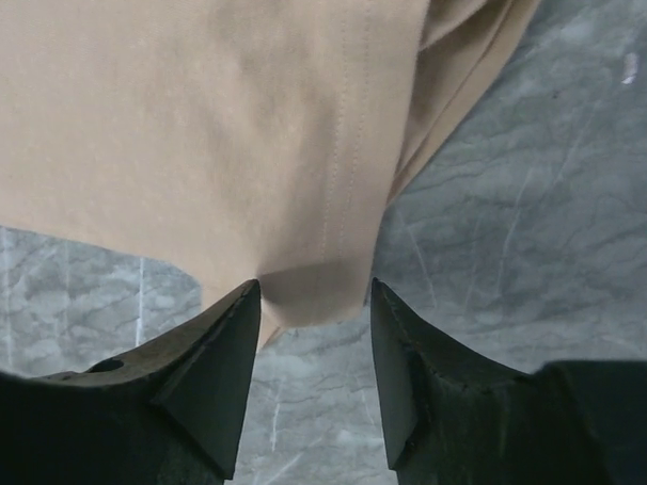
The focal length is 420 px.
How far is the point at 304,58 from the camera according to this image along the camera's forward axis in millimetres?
122

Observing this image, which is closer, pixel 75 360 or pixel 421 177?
pixel 421 177

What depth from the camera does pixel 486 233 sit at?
0.15 metres

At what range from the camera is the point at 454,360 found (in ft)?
0.26

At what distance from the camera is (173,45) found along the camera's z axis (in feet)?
0.42

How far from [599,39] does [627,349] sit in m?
0.11

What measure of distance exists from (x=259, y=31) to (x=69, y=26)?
66mm

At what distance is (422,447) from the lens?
6.4 centimetres

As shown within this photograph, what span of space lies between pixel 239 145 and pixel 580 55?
11.1cm

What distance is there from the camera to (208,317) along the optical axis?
0.352 feet

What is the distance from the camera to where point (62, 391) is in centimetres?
4.3

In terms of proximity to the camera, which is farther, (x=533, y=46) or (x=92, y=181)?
(x=92, y=181)

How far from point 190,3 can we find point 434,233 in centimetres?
11.0

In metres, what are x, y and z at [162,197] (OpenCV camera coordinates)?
(-0.060, -0.017, 0.158)

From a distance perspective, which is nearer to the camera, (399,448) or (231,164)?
(399,448)

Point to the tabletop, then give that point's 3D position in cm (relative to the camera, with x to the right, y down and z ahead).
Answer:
(511, 198), at (6.6, -1.5, 14.6)

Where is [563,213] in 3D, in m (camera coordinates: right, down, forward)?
(0.084, -0.010, 0.144)

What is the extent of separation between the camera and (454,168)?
14.7 centimetres
